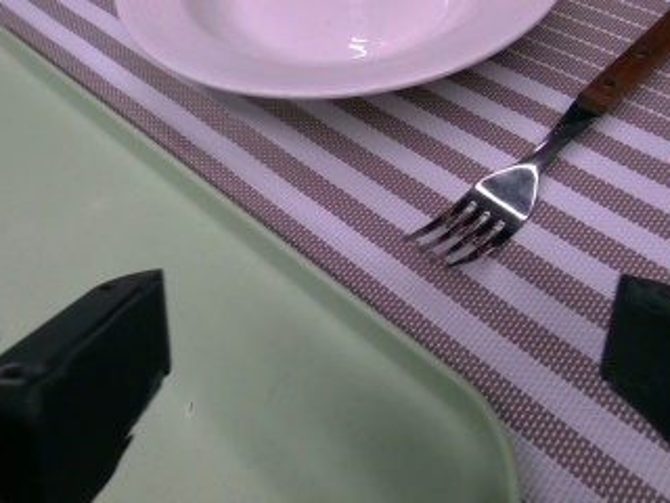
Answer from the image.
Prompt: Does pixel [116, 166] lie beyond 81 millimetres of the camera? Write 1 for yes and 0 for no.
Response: 1

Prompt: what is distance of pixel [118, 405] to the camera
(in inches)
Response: 2.8 inches.

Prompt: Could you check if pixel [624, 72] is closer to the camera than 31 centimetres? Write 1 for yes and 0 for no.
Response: 1

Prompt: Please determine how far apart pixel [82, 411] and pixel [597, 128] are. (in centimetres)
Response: 20.7 centimetres.

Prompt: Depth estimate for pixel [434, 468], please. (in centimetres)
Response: 13.2 centimetres.

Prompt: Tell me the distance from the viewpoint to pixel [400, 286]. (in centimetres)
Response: 16.3 centimetres.

